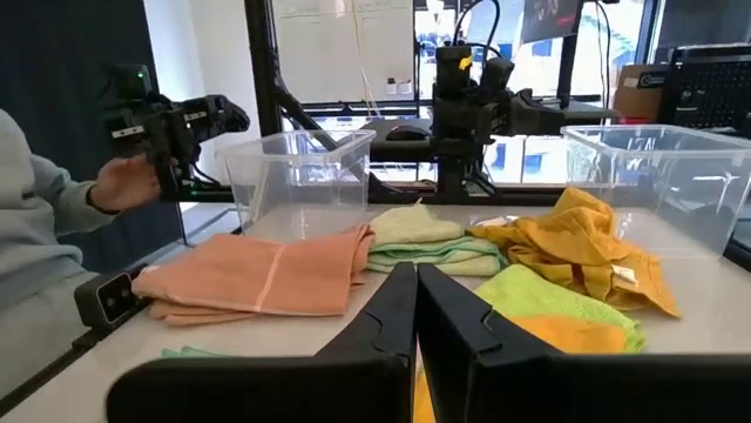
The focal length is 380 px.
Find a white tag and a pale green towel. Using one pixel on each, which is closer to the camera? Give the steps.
White tag: at (624, 272), depth: about 41.1 cm
Pale green towel: at (415, 239), depth: about 51.9 cm
Depths: 41.1 < 51.9
Answer: white tag
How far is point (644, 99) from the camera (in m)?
2.040
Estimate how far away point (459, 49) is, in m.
0.603
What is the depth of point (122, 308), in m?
0.404
